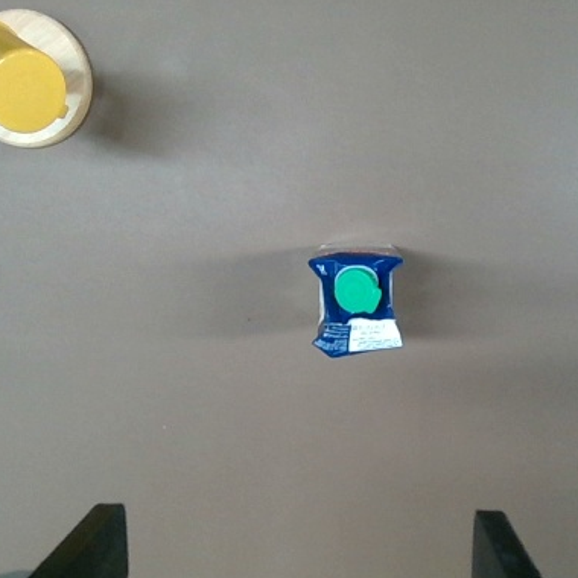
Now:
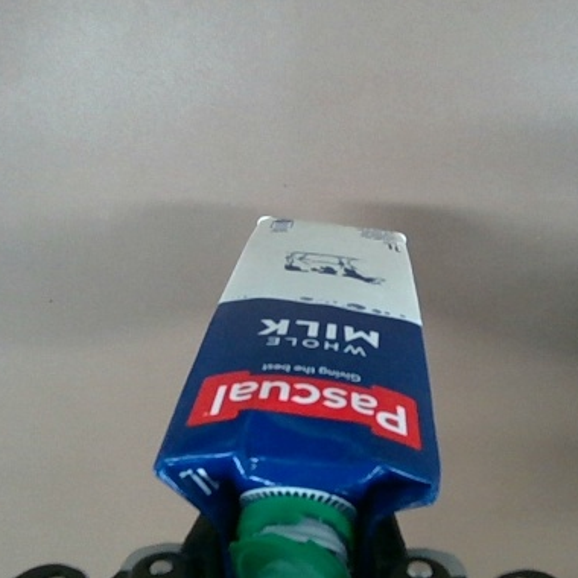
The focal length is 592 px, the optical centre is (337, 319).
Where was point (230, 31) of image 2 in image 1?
[396, 135]
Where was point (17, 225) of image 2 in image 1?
[234, 264]
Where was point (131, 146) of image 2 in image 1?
[322, 210]
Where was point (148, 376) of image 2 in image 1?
[315, 380]
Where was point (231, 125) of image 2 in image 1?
[392, 196]
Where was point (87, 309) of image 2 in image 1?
[275, 327]
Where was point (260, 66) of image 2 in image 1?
[415, 157]
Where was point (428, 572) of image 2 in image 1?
on the gripper
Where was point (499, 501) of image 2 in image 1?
out of view
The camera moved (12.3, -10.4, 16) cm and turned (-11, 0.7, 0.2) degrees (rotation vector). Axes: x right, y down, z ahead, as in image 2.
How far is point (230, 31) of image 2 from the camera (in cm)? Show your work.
In image 1: (396, 135)
Lens distortion: small
Without the rotation = (396, 135) rotated by (11, -0.7, -0.2) degrees = (392, 1)
Parallax in x = 392 - 230 = 162 px
Pixels from centre = 392 - 337 = 55 px
Depth = (focal length * move right - pixels from centre * move ahead) / parallax = (592 * 12.3 - 55 * 16) / 162 = (7281.6 - 880) / 162 = 6401.6 / 162 = 39.5 cm
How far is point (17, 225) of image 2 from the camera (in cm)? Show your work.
In image 1: (234, 264)
Lens distortion: small
Without the rotation = (234, 264) rotated by (11, -0.7, -0.2) degrees = (222, 146)
Parallax in x = 222 - 17 = 205 px
Pixels from centre = 222 - 337 = -115 px
Depth = (focal length * move right - pixels from centre * move ahead) / parallax = (592 * 12.3 - (-115) * 16) / 205 = (7281.6 - (-1840)) / 205 = 9121.6 / 205 = 44.5 cm
